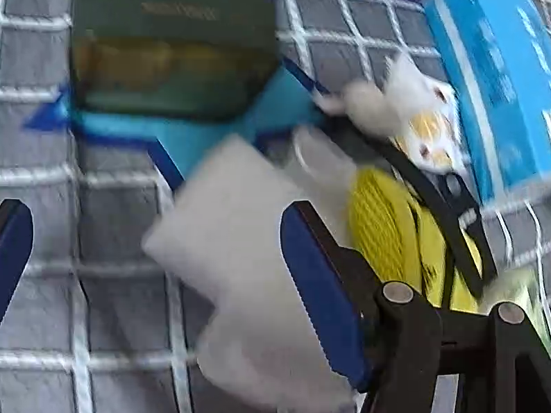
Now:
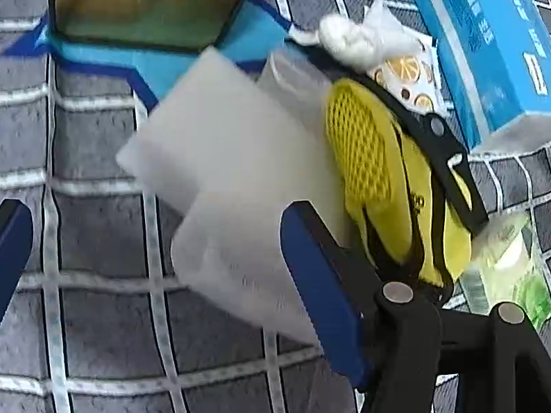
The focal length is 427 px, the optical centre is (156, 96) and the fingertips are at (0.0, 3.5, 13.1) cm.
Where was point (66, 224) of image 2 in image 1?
[94, 309]
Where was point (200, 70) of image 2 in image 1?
[225, 159]
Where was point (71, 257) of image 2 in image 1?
[99, 342]
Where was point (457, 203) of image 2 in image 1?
[466, 268]
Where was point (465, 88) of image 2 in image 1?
[482, 139]
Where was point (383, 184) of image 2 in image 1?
[398, 262]
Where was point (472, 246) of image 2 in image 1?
[479, 305]
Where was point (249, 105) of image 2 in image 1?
[274, 195]
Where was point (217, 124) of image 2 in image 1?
[243, 220]
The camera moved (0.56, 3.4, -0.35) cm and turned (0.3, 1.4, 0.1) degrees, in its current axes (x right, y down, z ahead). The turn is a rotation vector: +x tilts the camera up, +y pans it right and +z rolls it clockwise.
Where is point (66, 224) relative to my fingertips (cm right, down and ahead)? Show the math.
Same point in image 1: (94, 309)
Lens distortion: too large to triangulate
Estimated depth ≈ 14.8 cm
Right of the camera ≈ -3.3 cm
Down from the camera ≈ 4.7 cm
Offset = (right, down, depth) − fingertips = (-3.3, 4.7, 14.8) − (0.0, 3.5, 13.1) = (-3.3, 1.2, 1.7) cm
Between the fingers? maybe
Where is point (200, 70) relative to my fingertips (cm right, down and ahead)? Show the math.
Same point in image 1: (225, 159)
Lens distortion: small
Corrected for the turn = (225, 159) rotated by (-0.3, -1.4, -0.1) degrees = (214, 161)
Parallax in y = 161 − 70 = 91 px
Pixels from centre = 161 − 96 = 65 px
Depth = (focal length × move down − pixels from centre × move ahead) / parallax = (427 × 3.4 − 65 × (-0.35)) / 91 = (1451.8 − (-22.75)) / 91 = 1474.55 / 91 = 16.2 cm
Right of the camera = (x − centre x) × depth / focal length = (200 − 156) × 16.2 / 427 = 1.7 cm
Down from the camera = (y − centre y) × depth / focal length = (70 − 96) × 16.2 / 427 = -1.0 cm
Offset = (right, down, depth) − fingertips = (1.7, -1.0, 16.2) − (0.0, 3.5, 13.1) = (1.7, -4.5, 3.1) cm
Between the fingers? no
